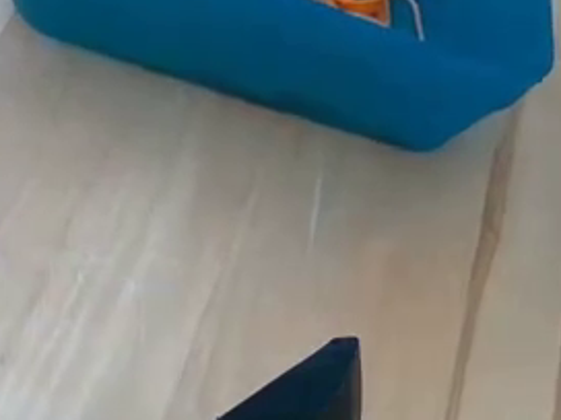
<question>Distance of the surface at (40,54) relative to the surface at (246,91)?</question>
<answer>68 mm</answer>
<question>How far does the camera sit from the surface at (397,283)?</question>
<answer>251 mm</answer>
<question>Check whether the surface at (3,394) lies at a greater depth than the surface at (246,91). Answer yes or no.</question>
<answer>No</answer>
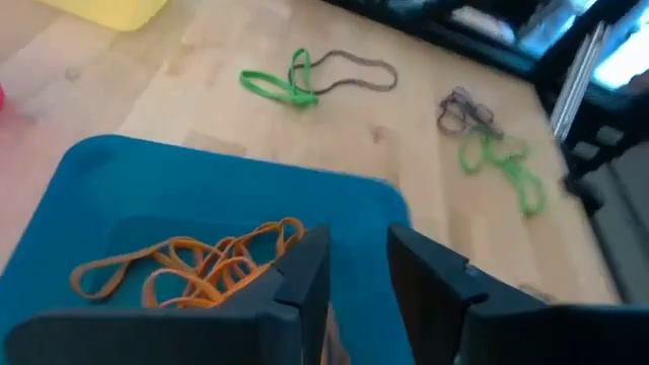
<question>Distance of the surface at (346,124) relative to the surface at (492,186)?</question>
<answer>167 mm</answer>
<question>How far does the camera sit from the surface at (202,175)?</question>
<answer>193 mm</answer>
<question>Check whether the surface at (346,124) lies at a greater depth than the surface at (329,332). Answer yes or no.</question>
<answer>Yes</answer>
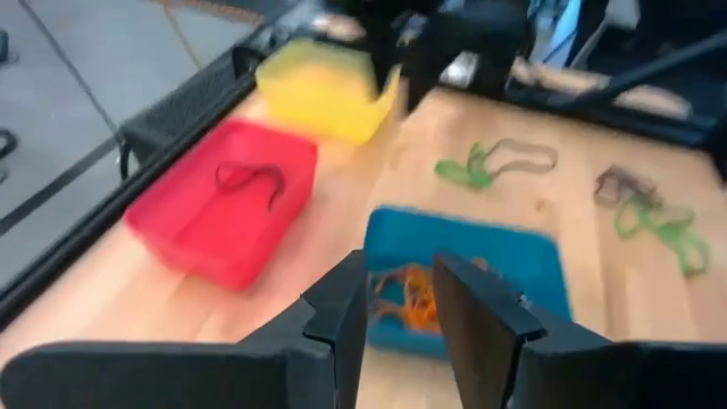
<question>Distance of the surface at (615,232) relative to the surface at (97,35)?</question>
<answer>3294 mm</answer>
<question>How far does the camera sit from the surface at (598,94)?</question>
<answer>574 mm</answer>
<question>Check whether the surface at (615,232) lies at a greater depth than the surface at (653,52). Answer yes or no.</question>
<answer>No</answer>
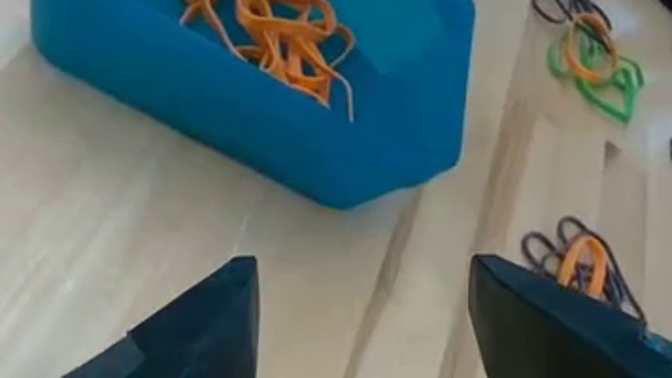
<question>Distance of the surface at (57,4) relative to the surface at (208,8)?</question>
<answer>93 mm</answer>
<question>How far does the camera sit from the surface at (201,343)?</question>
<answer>71 mm</answer>
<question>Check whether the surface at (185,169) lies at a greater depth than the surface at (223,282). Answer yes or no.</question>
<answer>Yes</answer>
